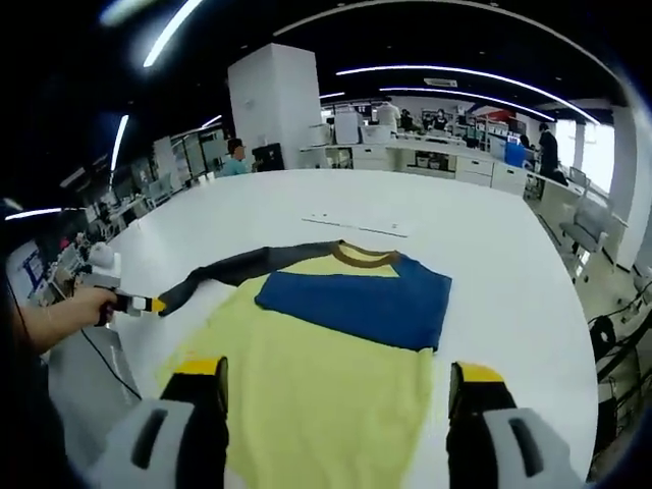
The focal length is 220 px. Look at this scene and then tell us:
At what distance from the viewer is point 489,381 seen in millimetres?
71

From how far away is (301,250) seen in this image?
45.7cm

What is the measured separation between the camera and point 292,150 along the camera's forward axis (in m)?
2.507

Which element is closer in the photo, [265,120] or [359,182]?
[359,182]

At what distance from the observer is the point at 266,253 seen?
1.481ft

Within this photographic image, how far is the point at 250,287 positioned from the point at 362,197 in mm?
499

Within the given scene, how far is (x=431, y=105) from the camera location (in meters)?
4.578

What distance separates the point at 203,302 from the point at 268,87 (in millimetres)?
2864

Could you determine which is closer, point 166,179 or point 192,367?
point 192,367

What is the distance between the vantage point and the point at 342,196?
72.8 cm

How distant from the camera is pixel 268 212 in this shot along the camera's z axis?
685mm

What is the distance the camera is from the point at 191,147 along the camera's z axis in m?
4.572

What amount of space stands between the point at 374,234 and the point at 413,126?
216.71 inches

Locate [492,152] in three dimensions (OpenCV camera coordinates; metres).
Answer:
(1.928, -1.350, 1.844)

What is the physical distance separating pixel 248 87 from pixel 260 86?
233 mm

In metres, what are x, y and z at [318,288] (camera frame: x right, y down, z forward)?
(-0.028, 0.044, 0.353)

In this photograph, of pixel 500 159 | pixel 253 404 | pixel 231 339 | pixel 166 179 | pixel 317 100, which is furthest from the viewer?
pixel 166 179

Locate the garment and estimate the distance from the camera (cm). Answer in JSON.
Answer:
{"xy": [326, 357], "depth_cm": 25.4}
